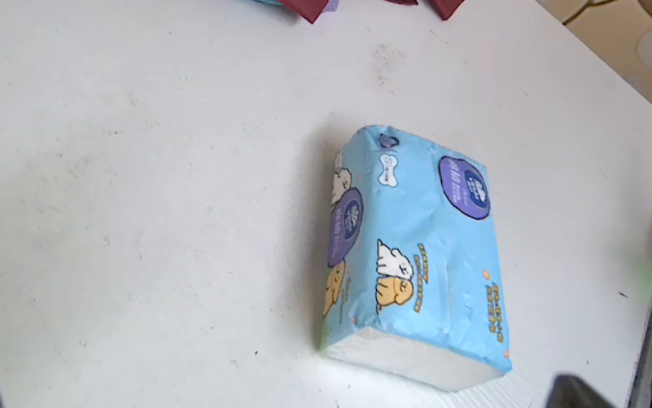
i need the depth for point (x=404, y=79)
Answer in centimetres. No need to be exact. Roughly 50cm from the viewpoint.
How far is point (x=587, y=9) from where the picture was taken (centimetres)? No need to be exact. Maybe 72cm.
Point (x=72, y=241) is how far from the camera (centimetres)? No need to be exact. About 31cm from the camera.
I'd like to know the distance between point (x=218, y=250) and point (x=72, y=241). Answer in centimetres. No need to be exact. roughly 9cm
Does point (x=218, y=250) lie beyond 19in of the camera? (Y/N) N
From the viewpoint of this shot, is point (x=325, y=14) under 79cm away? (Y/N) Y
